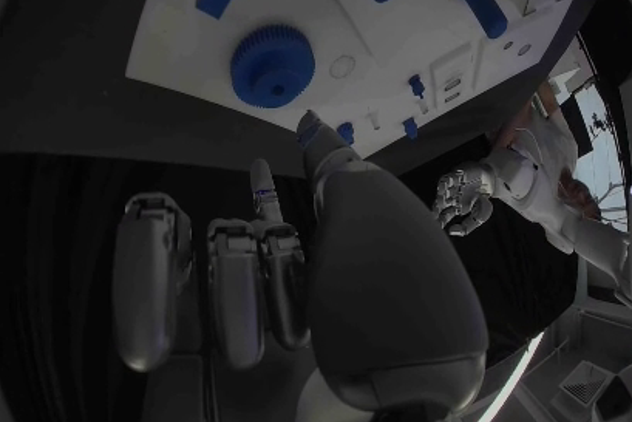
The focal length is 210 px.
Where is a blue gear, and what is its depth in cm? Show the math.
Location: (274, 64)
Edge pixels: (272, 25), (272, 107)
Size in pixels = 107 - 25 = 82 px
True size ≈ 4.9 cm
Depth = focal length · true size / size in pixels = 210 · 4.9 / 82 = 12.5 cm
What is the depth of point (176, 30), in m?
0.09
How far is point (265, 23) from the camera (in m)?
0.11
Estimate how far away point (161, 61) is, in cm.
9.9
